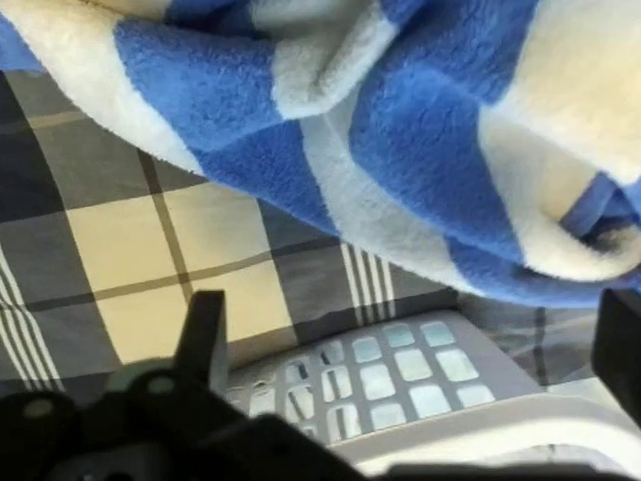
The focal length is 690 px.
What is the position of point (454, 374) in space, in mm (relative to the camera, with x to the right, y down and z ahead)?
(104, 104, 547)

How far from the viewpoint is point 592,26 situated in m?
0.256

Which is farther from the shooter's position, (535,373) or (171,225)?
(535,373)

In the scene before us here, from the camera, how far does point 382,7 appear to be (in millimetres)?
259

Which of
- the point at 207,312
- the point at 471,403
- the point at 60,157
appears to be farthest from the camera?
the point at 60,157

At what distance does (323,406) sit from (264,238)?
150mm

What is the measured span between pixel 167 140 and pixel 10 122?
0.784 ft

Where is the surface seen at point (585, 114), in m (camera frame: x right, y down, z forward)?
(0.102, -0.049, 0.271)

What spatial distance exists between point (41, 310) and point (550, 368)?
1.611 feet

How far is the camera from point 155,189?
1.860 feet

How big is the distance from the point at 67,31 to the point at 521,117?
0.659 ft

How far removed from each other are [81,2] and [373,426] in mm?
348

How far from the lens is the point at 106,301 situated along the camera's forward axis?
1.970ft

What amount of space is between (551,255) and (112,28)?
9.34 inches

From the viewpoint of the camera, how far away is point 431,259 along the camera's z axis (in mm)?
390

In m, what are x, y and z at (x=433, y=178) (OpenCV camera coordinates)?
(0.052, -0.029, 0.326)

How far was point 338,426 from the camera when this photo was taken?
20.51 inches

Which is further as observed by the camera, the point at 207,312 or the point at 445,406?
the point at 445,406

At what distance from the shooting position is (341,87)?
285mm

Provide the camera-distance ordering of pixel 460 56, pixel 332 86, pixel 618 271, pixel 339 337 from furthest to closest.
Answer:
pixel 339 337
pixel 618 271
pixel 332 86
pixel 460 56

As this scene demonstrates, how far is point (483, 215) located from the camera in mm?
344

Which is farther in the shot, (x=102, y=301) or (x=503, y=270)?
(x=102, y=301)

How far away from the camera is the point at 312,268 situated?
61.7 centimetres
